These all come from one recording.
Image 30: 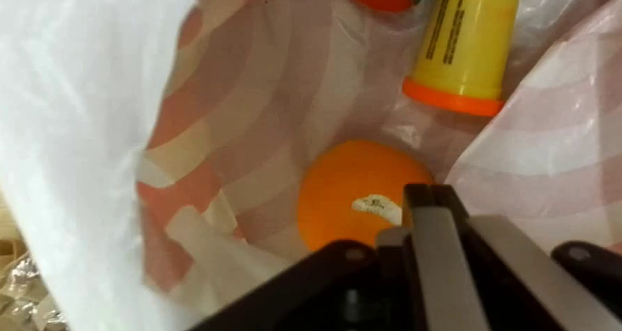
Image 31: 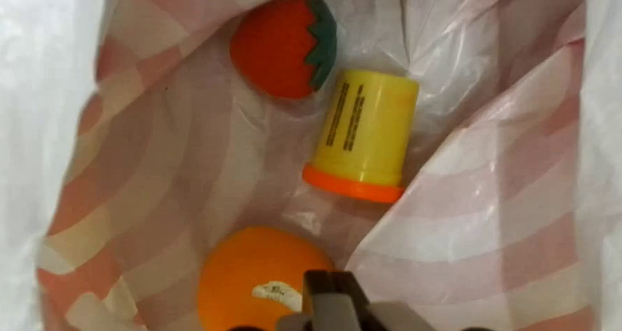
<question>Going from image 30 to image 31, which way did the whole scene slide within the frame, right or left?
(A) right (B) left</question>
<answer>(B) left</answer>
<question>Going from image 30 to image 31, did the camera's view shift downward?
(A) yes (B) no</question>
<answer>(B) no</answer>
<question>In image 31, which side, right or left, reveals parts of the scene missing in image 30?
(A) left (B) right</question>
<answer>(B) right</answer>
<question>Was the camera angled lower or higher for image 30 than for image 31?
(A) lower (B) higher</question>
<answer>(A) lower</answer>
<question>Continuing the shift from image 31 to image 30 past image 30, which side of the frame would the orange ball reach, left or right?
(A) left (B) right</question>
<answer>(B) right</answer>
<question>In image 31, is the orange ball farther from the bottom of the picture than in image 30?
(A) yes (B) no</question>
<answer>(B) no</answer>
